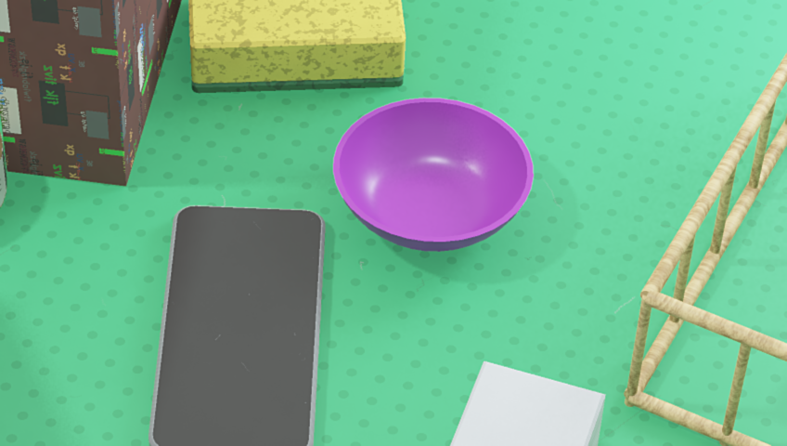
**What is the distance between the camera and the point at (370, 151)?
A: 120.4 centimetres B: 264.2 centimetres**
A

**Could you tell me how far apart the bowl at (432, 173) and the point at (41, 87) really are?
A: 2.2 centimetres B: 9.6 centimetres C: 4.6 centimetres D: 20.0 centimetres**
D

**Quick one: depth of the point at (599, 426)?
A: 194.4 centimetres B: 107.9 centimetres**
B

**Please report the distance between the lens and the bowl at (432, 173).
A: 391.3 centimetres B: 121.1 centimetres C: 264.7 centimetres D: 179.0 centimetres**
B

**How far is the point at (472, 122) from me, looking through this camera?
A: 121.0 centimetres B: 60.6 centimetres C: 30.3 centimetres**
A

